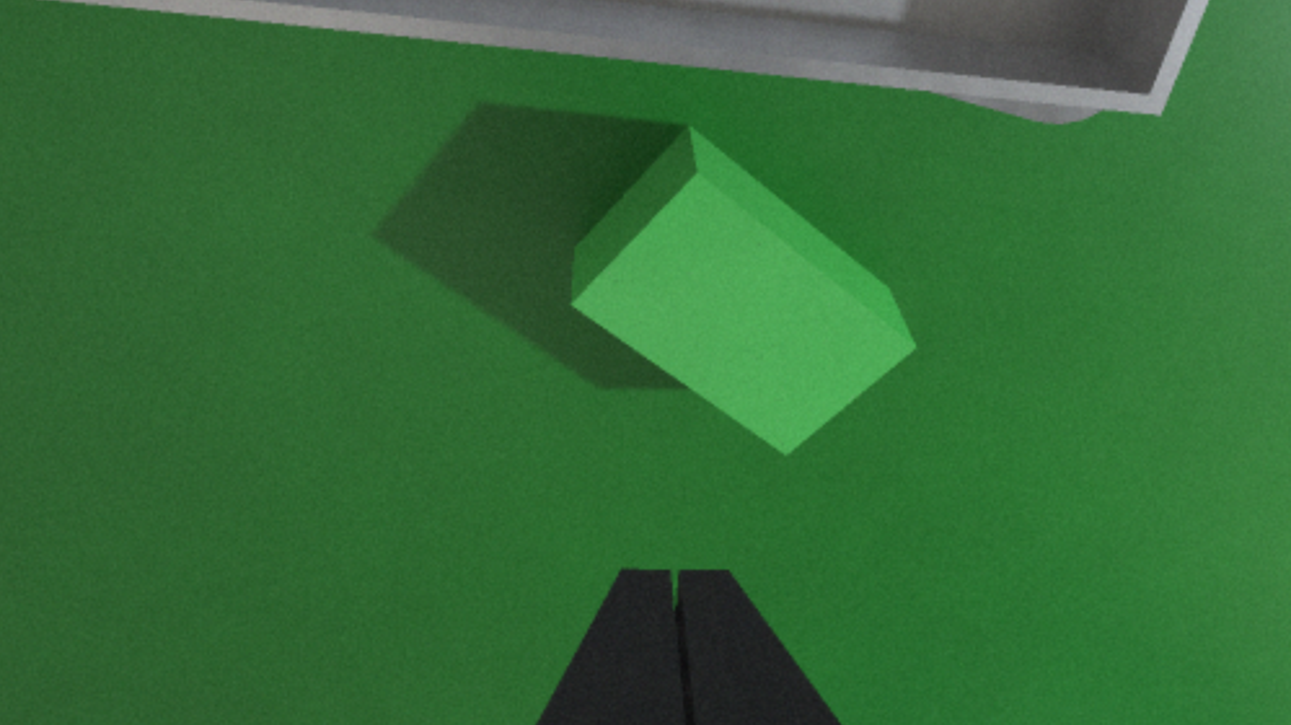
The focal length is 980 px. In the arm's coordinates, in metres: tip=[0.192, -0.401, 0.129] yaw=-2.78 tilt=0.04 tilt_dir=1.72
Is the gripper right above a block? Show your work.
Block: pixel (738, 296)
Where the gripper would land: (651, 307)
Error right in the picture ≈ 0.013 m
Error up in the picture ≈ 0.014 m
Picture right, in the arm's axes = (cos(yaw), sin(yaw)) = (cos(-2.78), sin(-2.78)) = (-0.935, -0.354)
Picture up, in the arm's axes = (-sin(yaw), cos(yaw)) = (0.354, -0.935)
Move = error right × picture right + error up × picture up = 0.013 × (-0.935, -0.354) + 0.014 × (0.354, -0.935) = (-0.007, -0.018) m
New position = tip + move = (0.192, -0.401) + (-0.007, -0.018) = (0.185, -0.419) m
Length of the move = √((-0.007)² + (-0.018)²) = 0.019 m
Lined up (within 0.02 m)? 0.019 < 0.02, so yes
